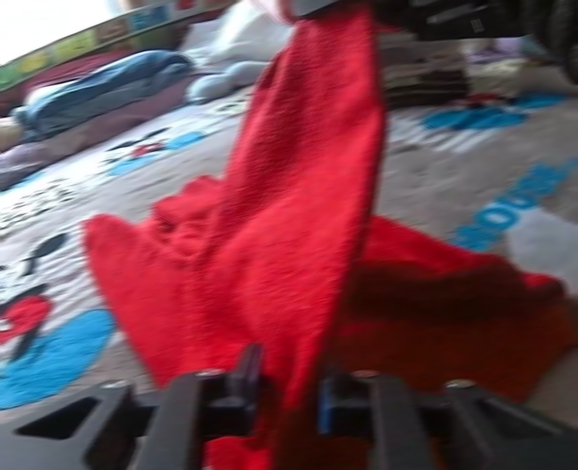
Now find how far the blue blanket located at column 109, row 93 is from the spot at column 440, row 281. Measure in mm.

~1265 millimeters

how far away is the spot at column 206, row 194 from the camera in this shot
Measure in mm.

The camera is 406 millimeters from the spot at column 206, row 194.

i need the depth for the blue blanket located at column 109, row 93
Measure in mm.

That's 1204 millimeters.

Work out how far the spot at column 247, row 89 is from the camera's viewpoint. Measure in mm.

It's roughly 1127 millimeters from the lens.

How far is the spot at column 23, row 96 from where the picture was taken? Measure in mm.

Looks like 1376 millimeters.

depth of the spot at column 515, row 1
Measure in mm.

I'd estimate 173 millimeters.

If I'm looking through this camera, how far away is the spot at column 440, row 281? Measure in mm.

Roughly 197 millimeters.

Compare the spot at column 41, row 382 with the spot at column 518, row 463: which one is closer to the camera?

The spot at column 518, row 463 is nearer the lens.

